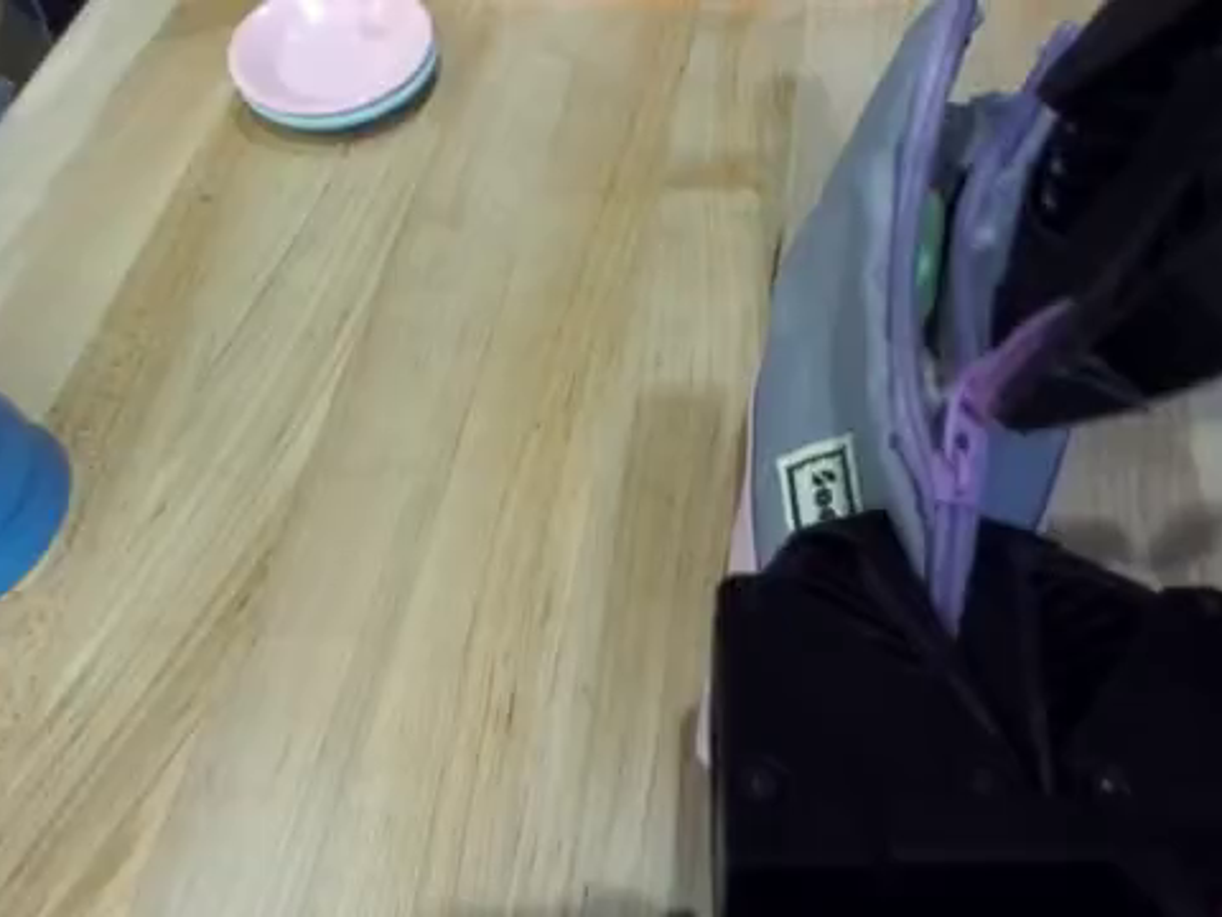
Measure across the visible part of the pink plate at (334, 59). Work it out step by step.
True size ≈ 7.6 cm
Edge pixels: (230, 58), (426, 58)
Size in pixels = 426 - 230 = 196 px
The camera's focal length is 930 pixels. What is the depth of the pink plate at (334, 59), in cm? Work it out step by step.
Depth = focal length * true size / size in pixels = 930 * 7.6 / 196 = 36.1 cm
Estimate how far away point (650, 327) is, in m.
0.315
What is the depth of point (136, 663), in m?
0.260
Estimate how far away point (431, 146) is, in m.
0.360
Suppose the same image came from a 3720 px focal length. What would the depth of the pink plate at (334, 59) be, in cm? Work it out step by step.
Depth = focal length * true size / size in pixels = 3720 * 7.6 / 196 = 144.2 cm
